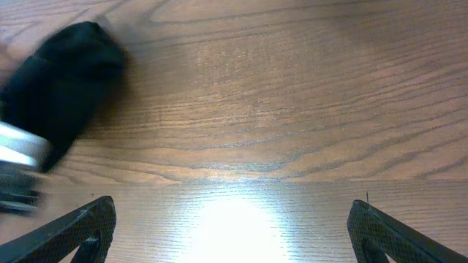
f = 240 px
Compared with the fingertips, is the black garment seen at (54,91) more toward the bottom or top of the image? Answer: top
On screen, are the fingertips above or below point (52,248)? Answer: above
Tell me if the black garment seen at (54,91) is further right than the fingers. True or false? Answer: false
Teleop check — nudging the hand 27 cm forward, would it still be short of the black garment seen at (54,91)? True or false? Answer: false
